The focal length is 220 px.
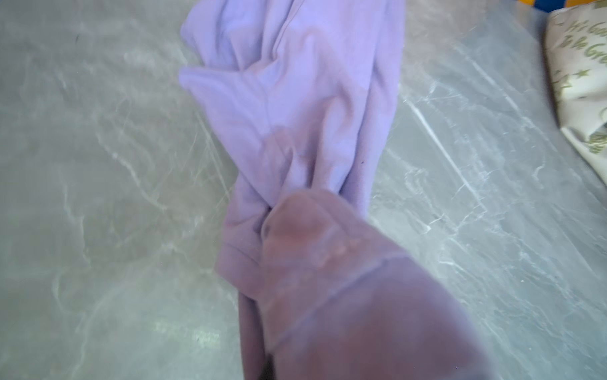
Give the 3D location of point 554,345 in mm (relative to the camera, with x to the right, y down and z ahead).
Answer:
(223, 128, 205)

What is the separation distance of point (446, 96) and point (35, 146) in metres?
0.391

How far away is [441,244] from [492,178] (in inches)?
3.84

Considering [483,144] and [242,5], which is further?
[483,144]

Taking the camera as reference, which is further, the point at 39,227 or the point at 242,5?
the point at 242,5

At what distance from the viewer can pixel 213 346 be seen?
0.522 ft

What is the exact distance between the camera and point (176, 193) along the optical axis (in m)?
0.181

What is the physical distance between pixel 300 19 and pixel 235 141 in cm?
11.0

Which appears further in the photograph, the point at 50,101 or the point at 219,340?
the point at 50,101

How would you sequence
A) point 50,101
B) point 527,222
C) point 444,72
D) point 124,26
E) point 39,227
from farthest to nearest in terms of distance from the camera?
point 444,72
point 527,222
point 124,26
point 50,101
point 39,227

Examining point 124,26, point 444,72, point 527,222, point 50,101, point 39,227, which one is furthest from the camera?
point 444,72

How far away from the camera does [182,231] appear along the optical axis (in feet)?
0.572

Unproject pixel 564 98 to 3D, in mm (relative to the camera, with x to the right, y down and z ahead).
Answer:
(311, -102, 270)

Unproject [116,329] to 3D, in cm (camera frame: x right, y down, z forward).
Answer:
(-12.7, 8.8, 15.2)

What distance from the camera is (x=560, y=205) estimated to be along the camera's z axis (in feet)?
0.811

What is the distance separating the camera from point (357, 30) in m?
0.190

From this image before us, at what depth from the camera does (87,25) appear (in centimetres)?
20.4

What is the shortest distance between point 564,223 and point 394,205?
0.633ft

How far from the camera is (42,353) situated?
142mm

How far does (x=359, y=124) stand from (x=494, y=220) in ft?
0.567

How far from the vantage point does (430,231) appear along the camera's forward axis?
0.212 metres

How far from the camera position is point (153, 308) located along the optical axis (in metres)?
0.159

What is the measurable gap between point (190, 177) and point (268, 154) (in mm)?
75
